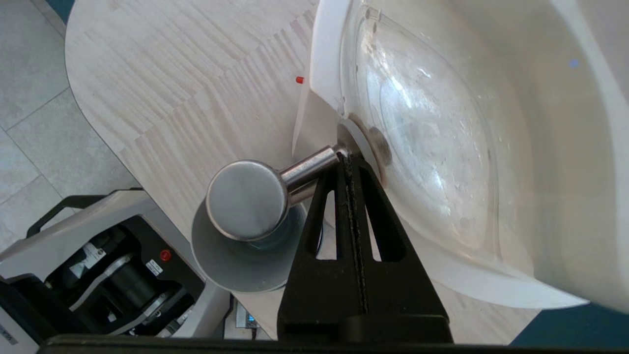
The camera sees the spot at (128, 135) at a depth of 0.333 m.
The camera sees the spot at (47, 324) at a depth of 0.444 m.
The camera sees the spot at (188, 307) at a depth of 0.894 m.
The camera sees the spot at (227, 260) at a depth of 0.218 m.
